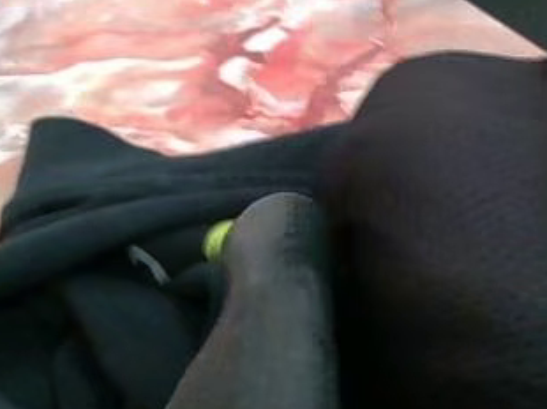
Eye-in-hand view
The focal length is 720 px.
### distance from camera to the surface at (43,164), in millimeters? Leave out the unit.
270

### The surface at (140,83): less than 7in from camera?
no

